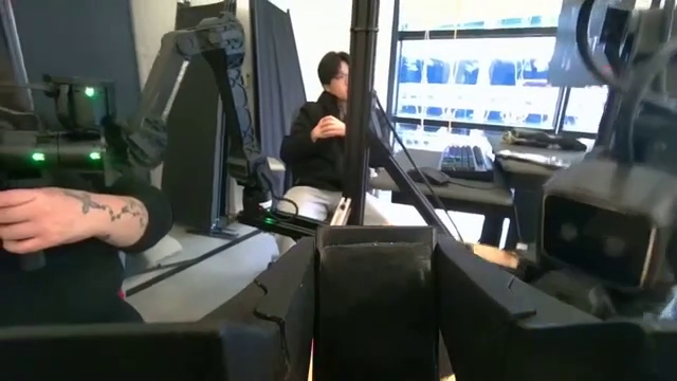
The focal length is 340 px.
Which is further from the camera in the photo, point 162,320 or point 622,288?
point 162,320

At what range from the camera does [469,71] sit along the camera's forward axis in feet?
10.273

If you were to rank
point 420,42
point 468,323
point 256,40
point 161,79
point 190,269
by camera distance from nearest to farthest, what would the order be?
point 468,323 → point 161,79 → point 190,269 → point 256,40 → point 420,42

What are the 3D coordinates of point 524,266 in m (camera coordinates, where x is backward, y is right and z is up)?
(-0.187, 0.099, -0.042)

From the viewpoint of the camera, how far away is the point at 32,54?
56.97 inches

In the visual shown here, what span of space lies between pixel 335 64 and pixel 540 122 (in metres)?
2.152

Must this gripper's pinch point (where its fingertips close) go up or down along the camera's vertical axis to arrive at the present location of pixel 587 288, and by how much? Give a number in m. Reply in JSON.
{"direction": "down", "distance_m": 0.029}

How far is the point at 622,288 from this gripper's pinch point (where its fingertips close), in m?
0.128

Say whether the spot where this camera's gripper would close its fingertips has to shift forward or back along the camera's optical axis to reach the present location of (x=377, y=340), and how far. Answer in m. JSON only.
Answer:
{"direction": "back", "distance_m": 0.018}

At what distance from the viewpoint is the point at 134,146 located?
48.8 centimetres

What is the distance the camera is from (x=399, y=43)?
3.307 meters

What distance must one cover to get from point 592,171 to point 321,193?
1.455m

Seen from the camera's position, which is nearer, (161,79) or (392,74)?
(161,79)

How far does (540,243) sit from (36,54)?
6.614ft

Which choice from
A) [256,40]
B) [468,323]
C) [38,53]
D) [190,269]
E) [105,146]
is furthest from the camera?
[256,40]

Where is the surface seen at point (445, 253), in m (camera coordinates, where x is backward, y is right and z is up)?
(-0.090, 0.027, -0.017)

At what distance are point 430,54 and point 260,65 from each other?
1.661m

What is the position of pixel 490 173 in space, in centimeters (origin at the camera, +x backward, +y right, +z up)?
(-97.1, 41.5, 4.8)

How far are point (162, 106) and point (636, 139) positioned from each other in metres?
0.564

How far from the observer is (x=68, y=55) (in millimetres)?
1575

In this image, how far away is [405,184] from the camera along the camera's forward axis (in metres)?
0.577

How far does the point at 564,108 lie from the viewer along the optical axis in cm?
279.4

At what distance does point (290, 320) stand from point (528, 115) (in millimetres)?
3425

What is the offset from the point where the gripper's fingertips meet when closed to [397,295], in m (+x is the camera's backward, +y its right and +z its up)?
(0.017, 0.004, -0.010)

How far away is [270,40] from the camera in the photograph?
252.2 cm

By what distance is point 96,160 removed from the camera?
0.445 m

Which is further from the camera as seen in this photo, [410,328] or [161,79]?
[161,79]
